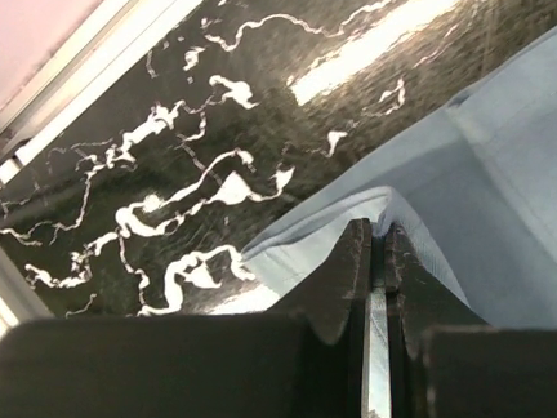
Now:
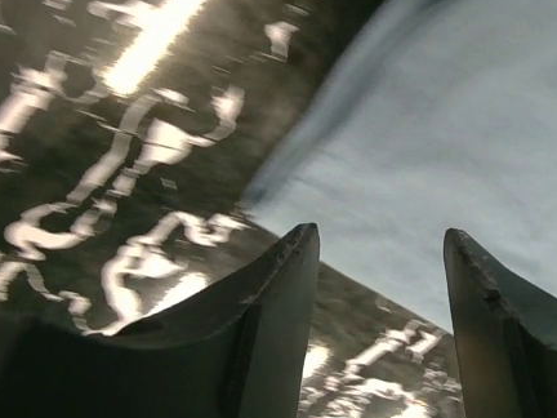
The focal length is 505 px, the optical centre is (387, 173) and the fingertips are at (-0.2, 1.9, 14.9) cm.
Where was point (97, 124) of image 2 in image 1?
[192, 160]
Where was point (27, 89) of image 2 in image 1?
[157, 120]
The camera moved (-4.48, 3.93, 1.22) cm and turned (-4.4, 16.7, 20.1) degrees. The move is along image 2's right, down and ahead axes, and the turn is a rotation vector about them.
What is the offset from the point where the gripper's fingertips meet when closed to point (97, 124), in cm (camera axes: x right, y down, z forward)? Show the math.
Same point in image 1: (192, 160)
Lens distortion: small
Corrected for the turn = (192, 160) rotated by (4.4, -16.7, -20.1) degrees = (1, 225)
Disparity in y = 225 - 124 = 101 px
Pixels from centre = 225 - 173 = 52 px
Depth = (focal length × move down - pixels from centre × move ahead) / disparity = (505 × 3.93 - 52 × 1.22) / 101 = (1984.65 - 63.44) / 101 = 1921.21 / 101 = 19.0 cm
Right of the camera ≈ -11.1 cm
Down from the camera ≈ -1.9 cm
From the fingertips = (right, down, depth) - fingertips = (-11.1, -1.9, 19.0) - (-0.2, 1.9, 14.9) = (-10.9, -3.8, 4.1) cm
Between the fingers? no
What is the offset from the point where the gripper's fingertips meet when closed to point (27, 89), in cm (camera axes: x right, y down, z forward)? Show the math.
Same point in image 1: (157, 120)
Lens distortion: small
Corrected for the turn = (157, 120) rotated by (4.4, -16.7, -20.1) degrees = (-67, 196)
Disparity in y = 196 - 89 = 107 px
Pixels from centre = 196 - 173 = 23 px
Depth = (focal length × move down - pixels from centre × move ahead) / disparity = (505 × 3.93 - 23 × 1.22) / 107 = (1984.65 - 28.06) / 107 = 1956.59 / 107 = 18.3 cm
Right of the camera ≈ -13.3 cm
Down from the camera ≈ -3.1 cm
From the fingertips = (right, down, depth) - fingertips = (-13.3, -3.1, 18.3) - (-0.2, 1.9, 14.9) = (-13.1, -5.0, 3.4) cm
Between the fingers? no
